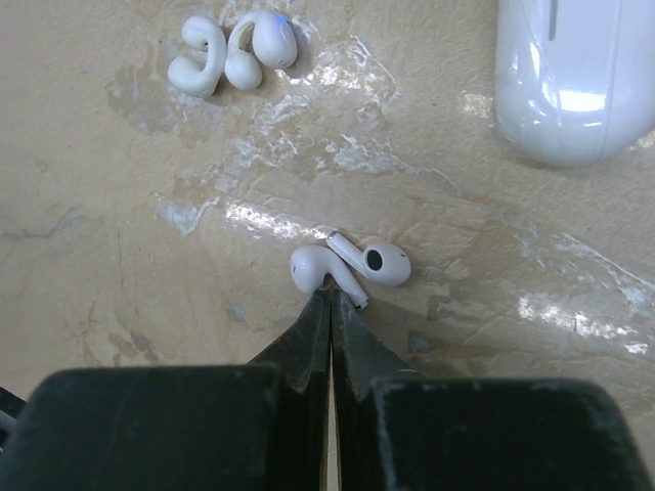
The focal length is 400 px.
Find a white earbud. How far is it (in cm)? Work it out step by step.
Position in the image: (273, 40)
Endpoints: (225, 67), (289, 26)
Span in the image = √((289 − 225)² + (67 − 26)²) = 76 px
Actual span ≈ 2.6 cm
Depth = focal length × actual span ÷ span in the image = 400 × 2.6 ÷ 76 = 13.7 cm
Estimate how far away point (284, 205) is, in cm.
15.3
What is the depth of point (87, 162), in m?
0.184
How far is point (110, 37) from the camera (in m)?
0.167
